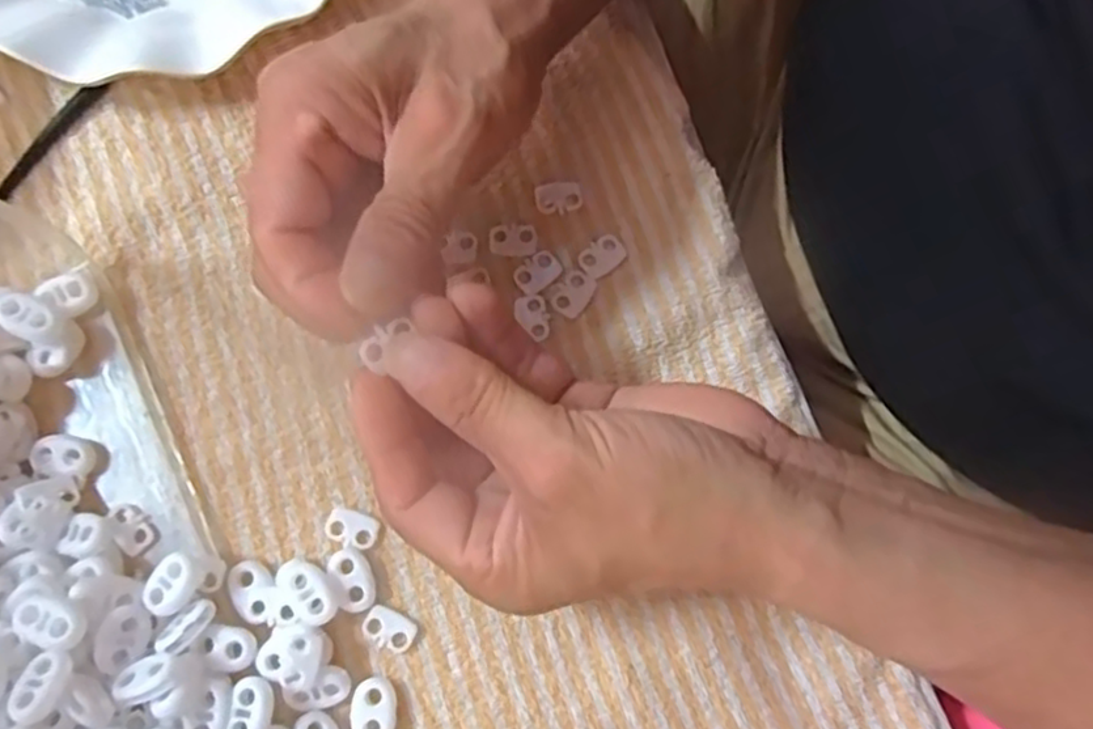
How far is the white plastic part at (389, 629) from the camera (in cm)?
29.9
